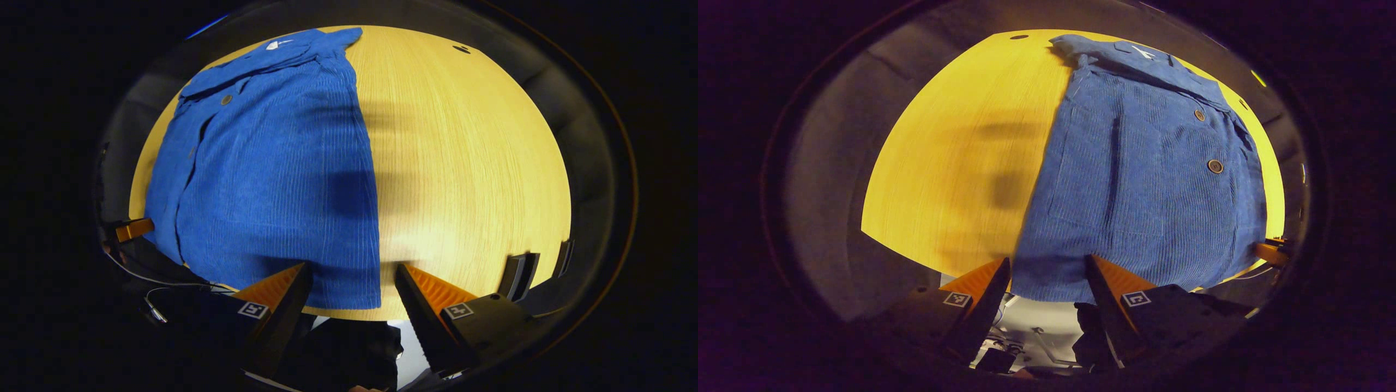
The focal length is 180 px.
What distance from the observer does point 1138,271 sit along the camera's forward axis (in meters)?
0.136

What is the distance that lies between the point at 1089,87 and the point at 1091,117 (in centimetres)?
6.1

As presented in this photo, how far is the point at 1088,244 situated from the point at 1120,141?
0.398 feet

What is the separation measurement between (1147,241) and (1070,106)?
18.6 centimetres

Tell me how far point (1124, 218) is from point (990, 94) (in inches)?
9.64

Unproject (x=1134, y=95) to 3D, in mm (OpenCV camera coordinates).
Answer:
(117, -161, 173)

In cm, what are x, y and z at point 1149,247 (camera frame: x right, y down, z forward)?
(9.7, 5.0, 14.1)

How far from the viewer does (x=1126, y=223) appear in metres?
0.146

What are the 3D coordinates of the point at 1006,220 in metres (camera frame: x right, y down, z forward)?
(-0.039, 0.021, 0.162)

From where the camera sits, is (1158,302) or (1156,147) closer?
(1158,302)

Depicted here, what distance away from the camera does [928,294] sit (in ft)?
0.229

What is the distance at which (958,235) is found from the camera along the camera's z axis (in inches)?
6.41

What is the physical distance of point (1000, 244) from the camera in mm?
159

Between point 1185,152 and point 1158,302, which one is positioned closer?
point 1158,302

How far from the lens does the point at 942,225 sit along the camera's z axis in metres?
0.166

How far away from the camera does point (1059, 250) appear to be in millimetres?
150

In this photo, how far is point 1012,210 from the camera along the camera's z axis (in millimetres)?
163

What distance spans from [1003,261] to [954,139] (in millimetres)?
173

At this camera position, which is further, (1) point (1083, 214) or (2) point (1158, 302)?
(1) point (1083, 214)

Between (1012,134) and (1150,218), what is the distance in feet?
0.574

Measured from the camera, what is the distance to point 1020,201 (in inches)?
6.46
